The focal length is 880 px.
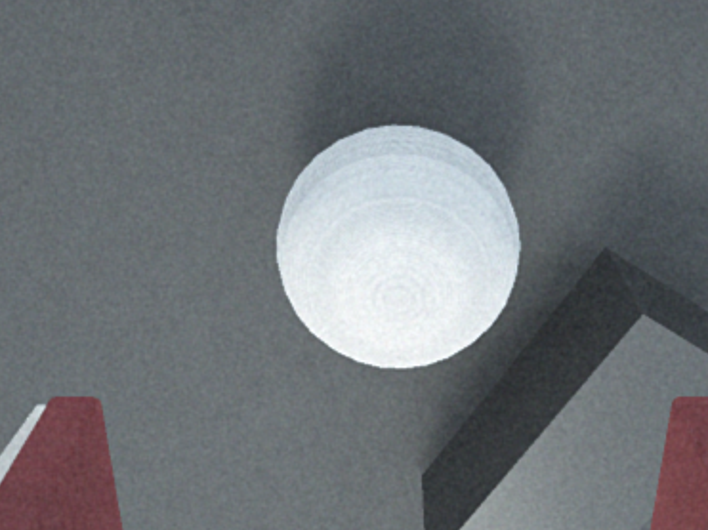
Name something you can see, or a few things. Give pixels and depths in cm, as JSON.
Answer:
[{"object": "block", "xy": [575, 441], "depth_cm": 16.6}, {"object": "ball", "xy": [397, 246], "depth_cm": 13.8}]

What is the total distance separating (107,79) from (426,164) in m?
0.069

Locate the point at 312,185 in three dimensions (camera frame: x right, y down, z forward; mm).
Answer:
(-7, -13, 148)

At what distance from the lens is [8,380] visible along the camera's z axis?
20.1 cm

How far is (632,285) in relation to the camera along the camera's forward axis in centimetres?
16.8

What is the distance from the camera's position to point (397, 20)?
0.541ft

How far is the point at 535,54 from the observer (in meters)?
0.166

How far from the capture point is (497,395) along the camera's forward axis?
19.3cm

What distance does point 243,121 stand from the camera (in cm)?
17.4

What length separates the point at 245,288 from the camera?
19.0 cm

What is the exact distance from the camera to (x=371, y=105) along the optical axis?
0.564ft

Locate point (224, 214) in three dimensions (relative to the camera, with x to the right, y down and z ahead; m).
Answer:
(-0.027, -0.011, 0.183)
